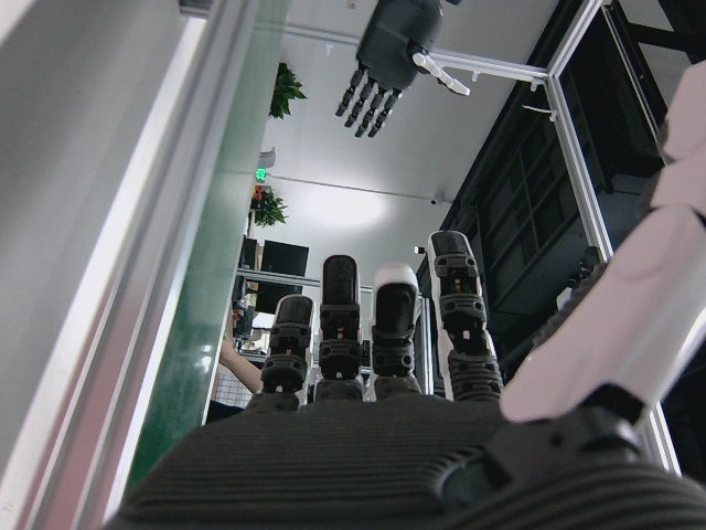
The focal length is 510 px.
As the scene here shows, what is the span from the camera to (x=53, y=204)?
66.1 centimetres

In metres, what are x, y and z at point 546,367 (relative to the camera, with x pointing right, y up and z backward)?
(0.030, -0.015, -0.079)

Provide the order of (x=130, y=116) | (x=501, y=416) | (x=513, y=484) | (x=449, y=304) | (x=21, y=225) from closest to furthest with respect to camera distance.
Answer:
(x=513, y=484)
(x=501, y=416)
(x=449, y=304)
(x=21, y=225)
(x=130, y=116)

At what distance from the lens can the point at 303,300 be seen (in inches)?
8.47

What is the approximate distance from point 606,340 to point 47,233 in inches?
28.56

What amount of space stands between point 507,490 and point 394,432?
0.92 inches

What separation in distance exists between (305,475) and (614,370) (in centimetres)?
4.7

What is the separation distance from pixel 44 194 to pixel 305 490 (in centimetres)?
69.1

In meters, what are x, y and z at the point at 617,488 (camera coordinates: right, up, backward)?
(0.032, -0.026, -0.061)

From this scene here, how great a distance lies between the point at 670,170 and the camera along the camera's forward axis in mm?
82

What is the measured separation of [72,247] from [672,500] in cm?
79.4

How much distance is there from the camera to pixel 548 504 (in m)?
0.062

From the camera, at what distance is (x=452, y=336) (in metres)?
0.185

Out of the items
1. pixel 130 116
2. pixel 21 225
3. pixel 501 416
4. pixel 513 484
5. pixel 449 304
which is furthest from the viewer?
pixel 130 116

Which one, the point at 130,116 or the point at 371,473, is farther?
the point at 130,116

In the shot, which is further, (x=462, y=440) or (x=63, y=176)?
(x=63, y=176)

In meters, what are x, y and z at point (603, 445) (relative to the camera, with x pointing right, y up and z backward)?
(0.033, -0.023, -0.067)

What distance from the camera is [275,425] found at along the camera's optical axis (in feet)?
0.282

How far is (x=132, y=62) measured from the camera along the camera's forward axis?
86.1 centimetres

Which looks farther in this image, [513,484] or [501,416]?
[501,416]

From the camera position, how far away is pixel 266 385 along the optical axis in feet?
0.630

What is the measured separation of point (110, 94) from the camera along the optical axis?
2.586 ft
